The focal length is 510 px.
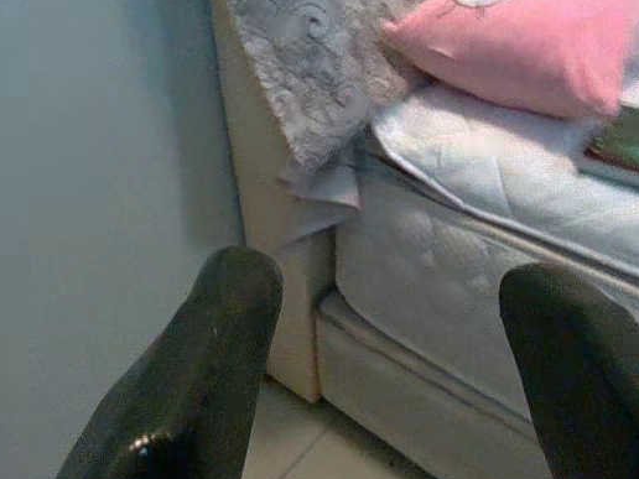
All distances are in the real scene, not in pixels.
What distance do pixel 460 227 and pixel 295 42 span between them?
27.6 cm

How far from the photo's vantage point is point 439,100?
628 mm

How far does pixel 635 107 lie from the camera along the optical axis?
1.859 feet

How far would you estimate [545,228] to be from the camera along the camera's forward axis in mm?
523

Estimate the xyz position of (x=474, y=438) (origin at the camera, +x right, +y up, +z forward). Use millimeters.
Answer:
(224, -288, 715)

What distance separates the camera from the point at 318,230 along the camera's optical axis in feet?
2.28

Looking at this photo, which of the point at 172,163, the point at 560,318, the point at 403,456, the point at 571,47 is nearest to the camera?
the point at 560,318

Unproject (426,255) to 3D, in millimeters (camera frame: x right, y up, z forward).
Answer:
(135, -20, 627)

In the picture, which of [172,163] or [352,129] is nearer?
[352,129]

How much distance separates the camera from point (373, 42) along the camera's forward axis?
602 millimetres

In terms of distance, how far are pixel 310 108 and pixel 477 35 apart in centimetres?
20.5

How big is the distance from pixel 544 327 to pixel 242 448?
5.5 cm

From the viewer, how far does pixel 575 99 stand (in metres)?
0.50

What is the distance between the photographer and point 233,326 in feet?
0.24

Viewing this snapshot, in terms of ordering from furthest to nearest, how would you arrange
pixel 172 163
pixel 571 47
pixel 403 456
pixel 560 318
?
pixel 403 456 > pixel 172 163 > pixel 571 47 > pixel 560 318

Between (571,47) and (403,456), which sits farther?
(403,456)

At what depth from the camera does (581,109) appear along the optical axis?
50.0cm

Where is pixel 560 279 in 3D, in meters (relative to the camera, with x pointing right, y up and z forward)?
(0.043, -0.007, 0.087)

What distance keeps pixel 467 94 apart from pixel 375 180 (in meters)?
0.16

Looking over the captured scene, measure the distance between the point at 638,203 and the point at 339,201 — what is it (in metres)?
0.33

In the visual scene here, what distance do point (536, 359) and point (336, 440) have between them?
88.8 centimetres

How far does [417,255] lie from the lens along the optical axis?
2.089ft

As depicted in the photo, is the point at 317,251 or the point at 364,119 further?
the point at 317,251
